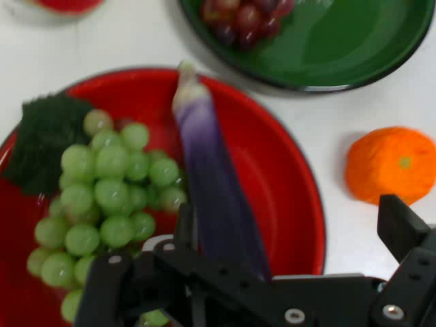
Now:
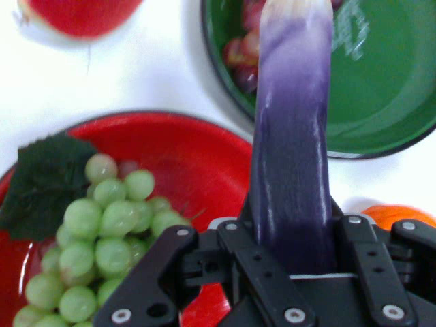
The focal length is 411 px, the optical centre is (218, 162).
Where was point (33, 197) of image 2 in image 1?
[39, 154]
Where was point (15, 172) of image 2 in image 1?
[20, 129]
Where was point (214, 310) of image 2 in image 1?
hidden
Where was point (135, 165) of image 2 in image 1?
[130, 120]
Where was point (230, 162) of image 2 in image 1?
[220, 108]
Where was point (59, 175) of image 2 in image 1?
[60, 132]
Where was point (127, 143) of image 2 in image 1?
[121, 100]
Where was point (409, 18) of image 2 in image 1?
out of view
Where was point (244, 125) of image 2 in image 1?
[231, 77]
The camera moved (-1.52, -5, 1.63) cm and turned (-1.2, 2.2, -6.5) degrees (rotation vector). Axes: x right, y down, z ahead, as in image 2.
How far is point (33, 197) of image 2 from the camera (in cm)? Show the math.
Match in image 1: (39, 154)
Lens distortion: small
With the camera's turn undone = (39, 154) rotated by (1.2, -2.2, 6.5) degrees = (22, 124)
Parallax in y = 124 − 197 = -73 px
Pixels from centre = 124 − 162 = -38 px
Depth = (focal length × move down − pixels from centre × move ahead) / parallax = (411 × (-5) − (-38) × 1.63) / (-73) = (-2055 − (-61.94)) / (-73) = -1993.06 / (-73) = 27.3 cm
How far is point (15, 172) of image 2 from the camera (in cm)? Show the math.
Match in image 1: (20, 129)
Lens distortion: small
With the camera's turn undone = (20, 129) rotated by (1.2, -2.2, 6.5) degrees = (5, 96)
Parallax in y = 96 − 172 = -76 px
Pixels from centre = 96 − 162 = -66 px
Depth = (focal length × move down − pixels from centre × move ahead) / parallax = (411 × (-5) − (-66) × 1.63) / (-76) = (-2055 − (-107.58)) / (-76) = -1947.42 / (-76) = 25.6 cm
